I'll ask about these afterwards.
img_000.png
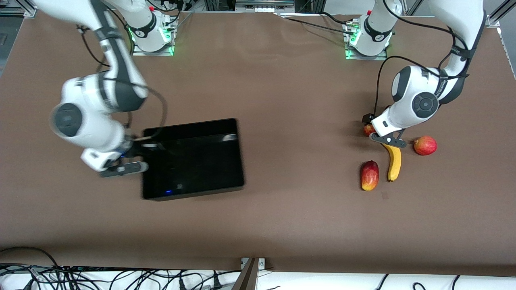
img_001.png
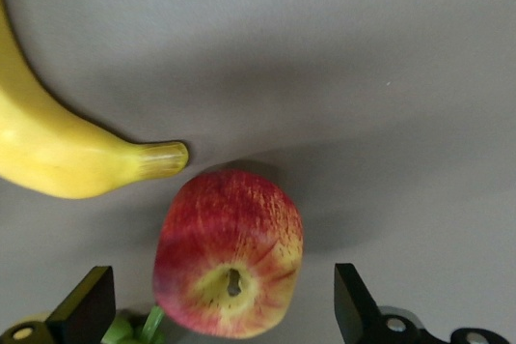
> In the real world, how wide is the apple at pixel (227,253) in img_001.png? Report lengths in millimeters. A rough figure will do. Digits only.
60
